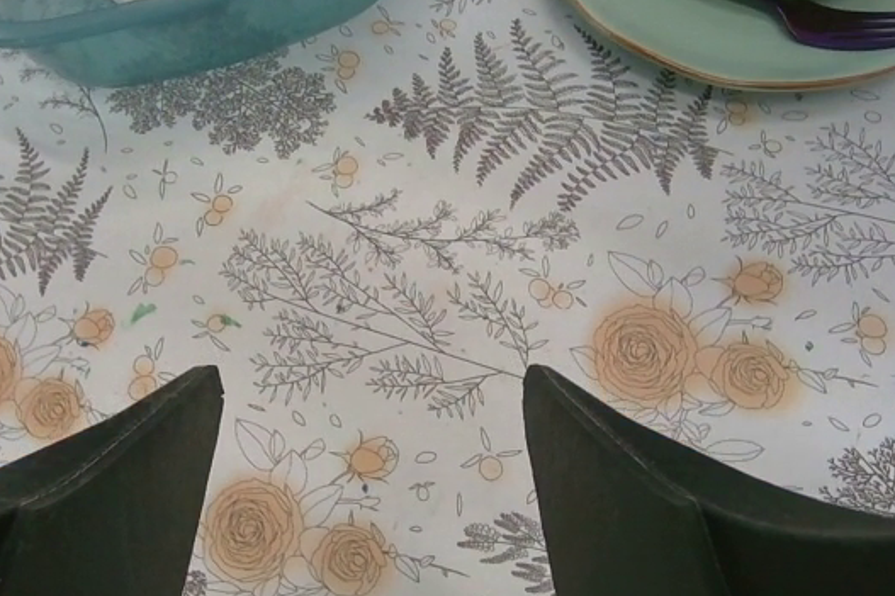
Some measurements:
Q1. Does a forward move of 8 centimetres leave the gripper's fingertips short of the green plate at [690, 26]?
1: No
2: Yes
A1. 2

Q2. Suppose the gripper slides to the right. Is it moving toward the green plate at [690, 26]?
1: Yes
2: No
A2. 1

